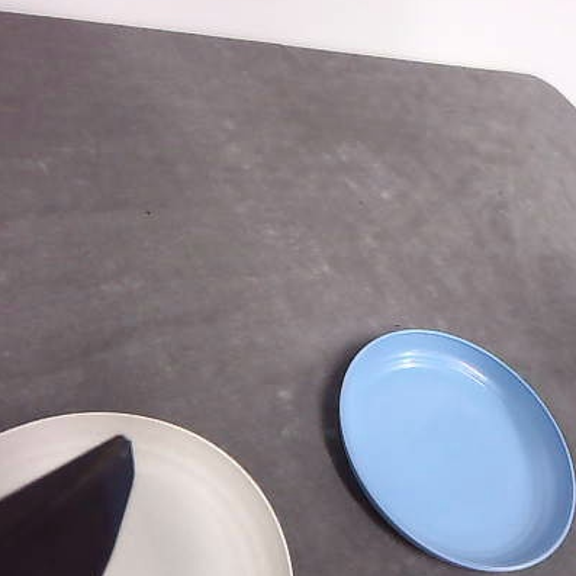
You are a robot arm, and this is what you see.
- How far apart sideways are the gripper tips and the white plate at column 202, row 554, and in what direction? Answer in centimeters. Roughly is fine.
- Just about 10 centimeters to the left.
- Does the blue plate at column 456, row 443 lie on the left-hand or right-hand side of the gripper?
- Should be right.
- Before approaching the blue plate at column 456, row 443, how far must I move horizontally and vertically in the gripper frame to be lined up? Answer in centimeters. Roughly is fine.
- Move the gripper 6 centimeters to the right and 22 centimeters down.
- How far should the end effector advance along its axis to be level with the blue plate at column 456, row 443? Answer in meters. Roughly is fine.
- 0.34 meters ahead.
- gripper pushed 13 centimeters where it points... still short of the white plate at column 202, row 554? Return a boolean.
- True
